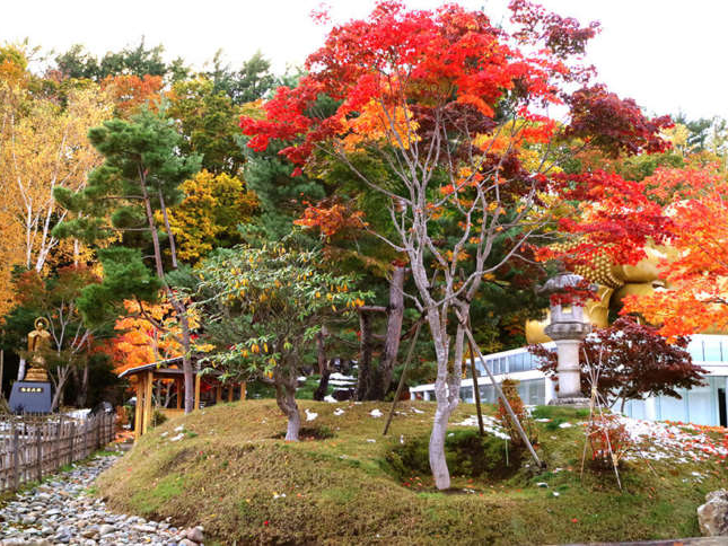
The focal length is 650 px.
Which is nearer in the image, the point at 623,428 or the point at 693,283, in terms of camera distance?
the point at 623,428

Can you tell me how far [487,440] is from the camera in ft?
31.2

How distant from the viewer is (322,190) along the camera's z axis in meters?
14.2

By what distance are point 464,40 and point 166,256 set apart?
2228cm

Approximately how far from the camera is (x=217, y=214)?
89.5 feet

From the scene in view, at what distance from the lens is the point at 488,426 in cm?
1009

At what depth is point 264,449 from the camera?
28.4ft

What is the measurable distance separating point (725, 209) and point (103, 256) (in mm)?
12148

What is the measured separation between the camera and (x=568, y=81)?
344 inches

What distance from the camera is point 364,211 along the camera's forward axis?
10.9 m

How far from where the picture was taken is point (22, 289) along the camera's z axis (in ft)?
75.4

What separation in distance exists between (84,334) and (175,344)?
6.73m

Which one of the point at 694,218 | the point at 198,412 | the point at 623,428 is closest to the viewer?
the point at 623,428

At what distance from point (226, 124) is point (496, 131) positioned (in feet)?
73.2

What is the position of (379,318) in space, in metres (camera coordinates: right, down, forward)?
(0.42, 1.20, 17.19)

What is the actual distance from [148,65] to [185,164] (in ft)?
78.9

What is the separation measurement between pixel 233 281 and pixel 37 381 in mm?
14406

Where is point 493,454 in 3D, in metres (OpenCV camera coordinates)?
(1.84, 2.57, 9.25)

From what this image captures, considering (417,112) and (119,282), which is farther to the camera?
(119,282)

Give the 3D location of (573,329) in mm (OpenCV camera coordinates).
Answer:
(3567, 968, 11057)

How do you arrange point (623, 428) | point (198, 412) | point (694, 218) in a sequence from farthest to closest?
point (198, 412)
point (694, 218)
point (623, 428)

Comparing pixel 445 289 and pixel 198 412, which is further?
pixel 198 412

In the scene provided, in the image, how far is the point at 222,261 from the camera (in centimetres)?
1179
